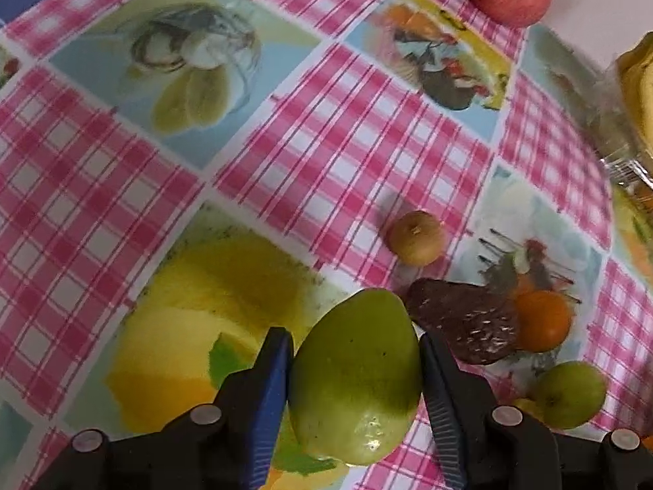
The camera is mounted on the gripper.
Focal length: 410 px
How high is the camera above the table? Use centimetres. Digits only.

16.6

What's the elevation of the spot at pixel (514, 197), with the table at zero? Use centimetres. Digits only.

0.0

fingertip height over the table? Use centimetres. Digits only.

4.1

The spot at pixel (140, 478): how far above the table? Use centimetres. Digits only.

8.6

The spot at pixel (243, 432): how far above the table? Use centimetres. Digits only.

8.6

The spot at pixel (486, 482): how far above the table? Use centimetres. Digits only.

10.9

